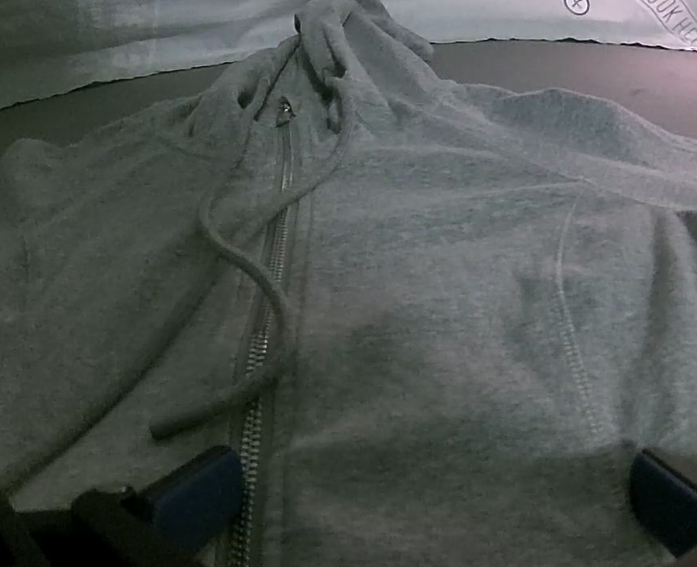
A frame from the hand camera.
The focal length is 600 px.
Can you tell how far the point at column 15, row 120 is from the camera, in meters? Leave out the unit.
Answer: 0.492
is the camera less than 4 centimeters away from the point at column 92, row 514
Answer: No
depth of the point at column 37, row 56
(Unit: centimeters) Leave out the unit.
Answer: 49.6
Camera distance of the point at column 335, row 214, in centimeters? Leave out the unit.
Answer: 25.4
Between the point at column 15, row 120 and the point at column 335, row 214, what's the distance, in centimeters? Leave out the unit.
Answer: 41.2
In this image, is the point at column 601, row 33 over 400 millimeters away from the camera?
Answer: Yes
